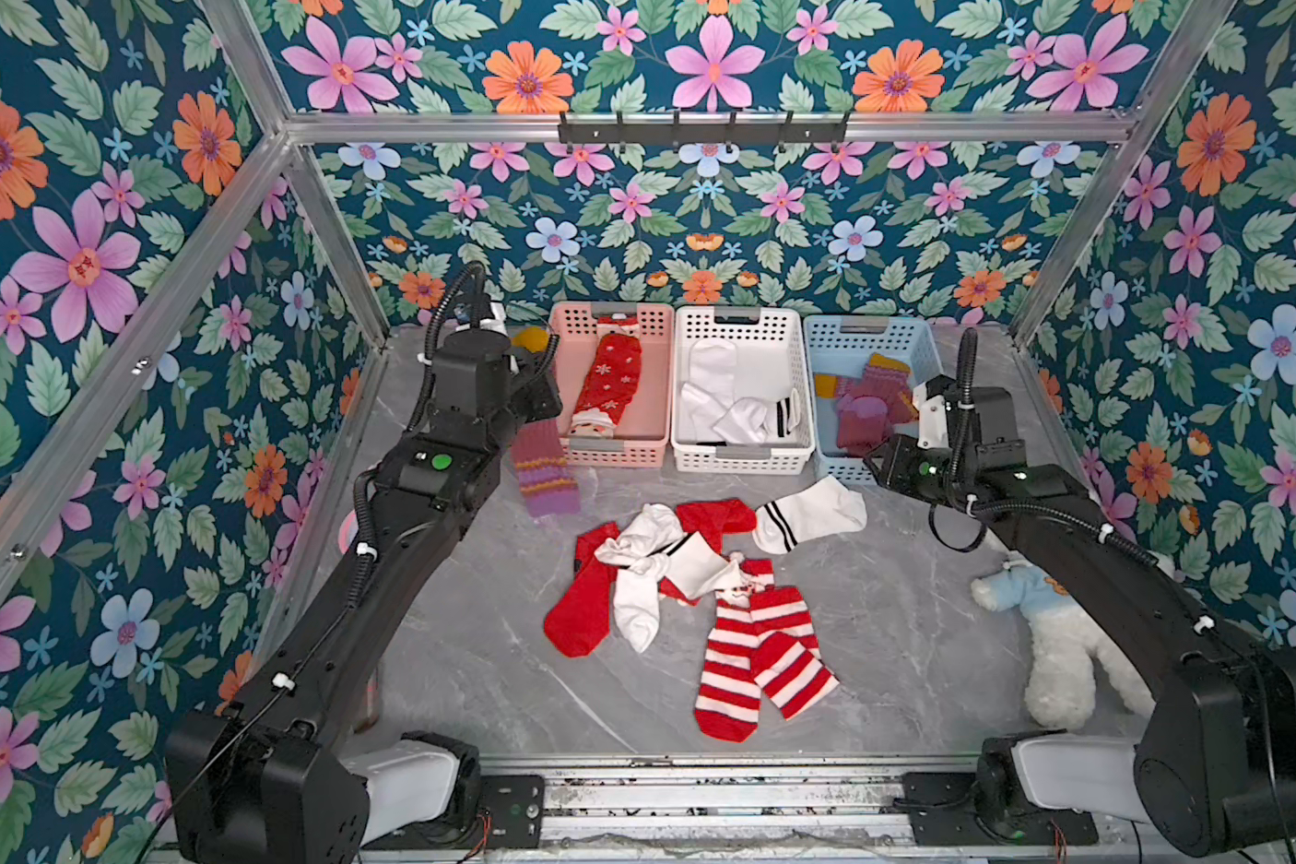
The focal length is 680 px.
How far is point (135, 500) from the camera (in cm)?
72.6
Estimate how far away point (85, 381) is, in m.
0.655
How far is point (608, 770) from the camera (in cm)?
79.4
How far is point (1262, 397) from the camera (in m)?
0.778
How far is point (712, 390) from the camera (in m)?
1.126
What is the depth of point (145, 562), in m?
0.740
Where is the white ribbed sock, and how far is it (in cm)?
(653, 550), 92.1 cm
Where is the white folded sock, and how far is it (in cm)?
(828, 507), 99.1 cm
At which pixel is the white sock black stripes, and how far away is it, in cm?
(787, 409), 107.7 cm
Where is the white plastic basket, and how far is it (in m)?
(739, 404), 1.103 m
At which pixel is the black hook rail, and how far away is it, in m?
(730, 132), 0.932 m
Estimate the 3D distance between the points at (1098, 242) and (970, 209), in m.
0.206
